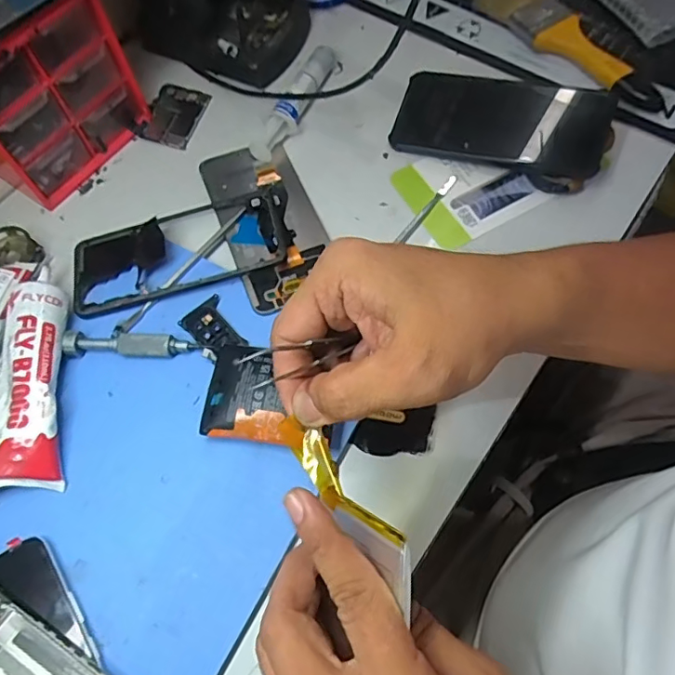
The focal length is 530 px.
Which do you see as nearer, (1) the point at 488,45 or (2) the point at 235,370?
(2) the point at 235,370

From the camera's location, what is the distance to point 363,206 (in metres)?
0.432

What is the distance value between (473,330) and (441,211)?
0.235 meters

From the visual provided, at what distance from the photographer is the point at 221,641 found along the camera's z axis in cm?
30.2

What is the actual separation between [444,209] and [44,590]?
1.237 feet

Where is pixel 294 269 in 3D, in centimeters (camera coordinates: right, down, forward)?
(-3.3, -5.2, 40.1)

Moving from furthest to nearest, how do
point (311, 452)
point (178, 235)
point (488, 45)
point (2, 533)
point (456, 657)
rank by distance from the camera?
point (488, 45)
point (178, 235)
point (2, 533)
point (311, 452)
point (456, 657)

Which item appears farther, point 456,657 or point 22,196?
point 22,196

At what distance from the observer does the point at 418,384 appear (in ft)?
0.679

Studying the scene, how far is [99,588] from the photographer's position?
1.025 ft

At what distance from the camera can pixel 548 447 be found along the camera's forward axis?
539mm

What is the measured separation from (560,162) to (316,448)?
1.005 ft

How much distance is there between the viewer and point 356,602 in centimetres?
19.8

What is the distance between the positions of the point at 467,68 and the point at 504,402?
13.23 inches

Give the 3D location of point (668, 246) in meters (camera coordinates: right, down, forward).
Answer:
(0.185, -0.051, 0.297)

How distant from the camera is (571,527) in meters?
0.353

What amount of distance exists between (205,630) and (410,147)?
0.383 m

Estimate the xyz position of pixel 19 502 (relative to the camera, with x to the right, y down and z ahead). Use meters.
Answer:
(-0.204, 0.106, 0.340)

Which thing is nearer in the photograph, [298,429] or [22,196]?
[298,429]

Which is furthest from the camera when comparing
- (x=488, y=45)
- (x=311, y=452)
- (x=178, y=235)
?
(x=488, y=45)

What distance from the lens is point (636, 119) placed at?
45.7cm

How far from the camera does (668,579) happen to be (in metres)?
0.267

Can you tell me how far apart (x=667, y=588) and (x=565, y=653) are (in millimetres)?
65
